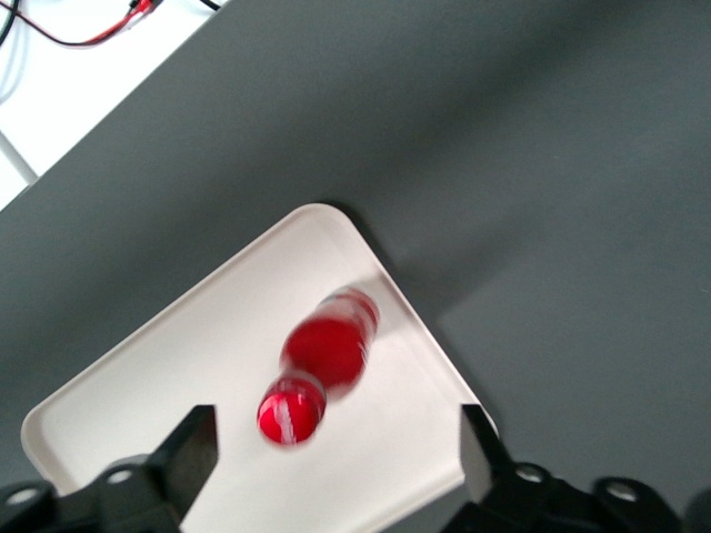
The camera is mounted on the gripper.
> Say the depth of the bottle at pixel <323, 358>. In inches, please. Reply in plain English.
It's roughly 9.1 inches from the lens.
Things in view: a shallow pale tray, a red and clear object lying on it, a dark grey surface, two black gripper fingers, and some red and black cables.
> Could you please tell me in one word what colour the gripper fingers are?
Black
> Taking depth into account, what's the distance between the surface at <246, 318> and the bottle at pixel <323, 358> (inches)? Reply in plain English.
Roughly 6.2 inches.
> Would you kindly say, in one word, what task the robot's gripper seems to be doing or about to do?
Grasping
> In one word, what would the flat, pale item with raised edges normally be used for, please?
Carrying
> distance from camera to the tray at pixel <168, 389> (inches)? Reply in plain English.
Its depth is about 15.0 inches.
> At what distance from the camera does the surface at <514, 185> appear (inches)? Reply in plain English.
Close to 13.4 inches.
